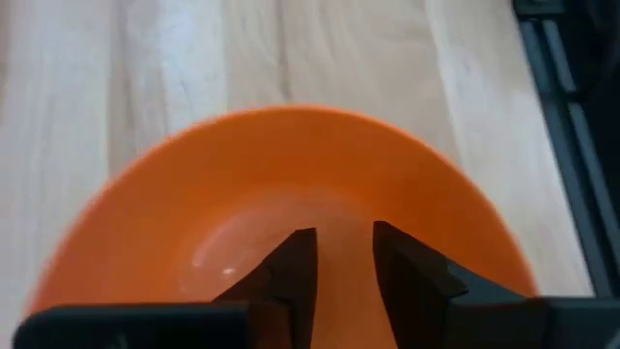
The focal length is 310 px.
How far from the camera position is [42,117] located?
13.6cm

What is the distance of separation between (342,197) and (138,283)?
0.269ft

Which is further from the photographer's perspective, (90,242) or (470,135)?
(470,135)

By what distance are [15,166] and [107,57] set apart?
0.201 feet

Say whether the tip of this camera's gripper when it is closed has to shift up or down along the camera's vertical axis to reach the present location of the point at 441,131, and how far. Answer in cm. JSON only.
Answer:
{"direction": "up", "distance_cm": 4.2}

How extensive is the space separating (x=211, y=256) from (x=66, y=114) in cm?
9.3

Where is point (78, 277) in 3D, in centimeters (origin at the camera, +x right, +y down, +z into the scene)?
(-6.9, 3.0, 9.2)

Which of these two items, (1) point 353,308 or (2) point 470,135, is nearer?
(1) point 353,308

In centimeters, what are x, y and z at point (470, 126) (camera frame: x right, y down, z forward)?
(7.9, -2.6, 15.6)

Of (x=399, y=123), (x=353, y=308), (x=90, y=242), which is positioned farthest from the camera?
(x=399, y=123)

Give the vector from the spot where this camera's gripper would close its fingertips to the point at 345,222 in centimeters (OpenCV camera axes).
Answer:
(0.4, 0.0, 2.3)

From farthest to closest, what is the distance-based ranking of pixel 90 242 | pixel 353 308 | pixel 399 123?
1. pixel 399 123
2. pixel 353 308
3. pixel 90 242

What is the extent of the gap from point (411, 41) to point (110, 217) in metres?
0.16

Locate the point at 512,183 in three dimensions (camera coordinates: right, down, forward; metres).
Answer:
(0.098, 0.003, 0.152)

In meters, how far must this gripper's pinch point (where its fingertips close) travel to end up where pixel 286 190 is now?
0.03

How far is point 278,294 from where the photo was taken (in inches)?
2.38

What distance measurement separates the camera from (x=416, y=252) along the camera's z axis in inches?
3.11

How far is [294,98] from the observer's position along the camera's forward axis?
0.497ft

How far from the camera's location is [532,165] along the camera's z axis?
0.15 metres

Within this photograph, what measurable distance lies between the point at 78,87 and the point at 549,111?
230 mm

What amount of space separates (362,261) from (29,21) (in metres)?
0.18

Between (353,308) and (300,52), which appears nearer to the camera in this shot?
(353,308)

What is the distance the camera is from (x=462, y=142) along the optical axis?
154 mm

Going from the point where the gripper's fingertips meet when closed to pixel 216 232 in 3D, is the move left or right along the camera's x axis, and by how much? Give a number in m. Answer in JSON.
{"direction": "left", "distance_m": 0.048}

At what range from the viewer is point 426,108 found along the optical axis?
157 millimetres

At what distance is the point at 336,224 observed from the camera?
0.13 m

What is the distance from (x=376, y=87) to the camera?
6.17 inches
